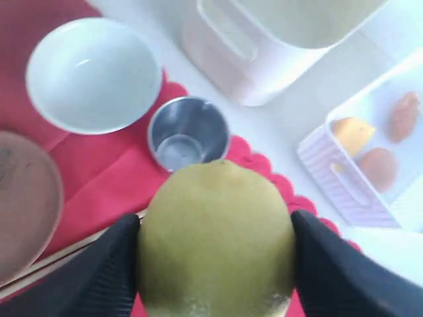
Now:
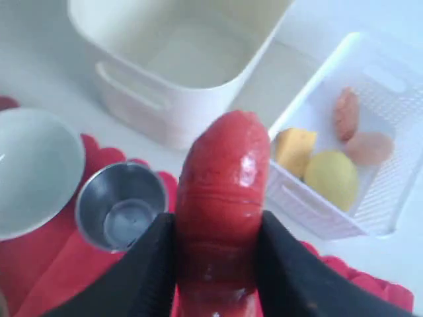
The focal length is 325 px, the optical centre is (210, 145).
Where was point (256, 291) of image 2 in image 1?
on the gripper
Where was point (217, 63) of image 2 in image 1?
[294, 32]
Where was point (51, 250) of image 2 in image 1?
[104, 159]
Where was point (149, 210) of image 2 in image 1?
[200, 152]
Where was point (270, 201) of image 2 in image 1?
[309, 176]
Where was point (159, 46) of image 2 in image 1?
out of view
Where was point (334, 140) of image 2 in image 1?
[384, 139]
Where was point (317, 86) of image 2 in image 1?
[384, 82]
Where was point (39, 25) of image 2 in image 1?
out of view
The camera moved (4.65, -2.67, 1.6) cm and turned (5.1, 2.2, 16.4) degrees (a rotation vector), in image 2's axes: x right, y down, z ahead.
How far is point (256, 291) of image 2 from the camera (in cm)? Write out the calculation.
Match in image 1: it moves with the camera, so can't triangulate
Depth ~ 6.9 cm
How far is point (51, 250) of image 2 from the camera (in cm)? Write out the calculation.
Match in image 1: (104, 159)
Lens distortion: small
Corrected for the turn = (104, 159) rotated by (-5.1, -2.2, -16.4) degrees = (102, 220)
Disparity in x = 102 - 51 = 51 px
Pixels from centre = 102 - 210 = -108 px
Depth = (focal length * move right - pixels from centre * move ahead) / disparity = (325 * 4.65 - (-108) * 1.6) / 51 = (1511.25 - (-172.8)) / 51 = 1684.05 / 51 = 33.0 cm
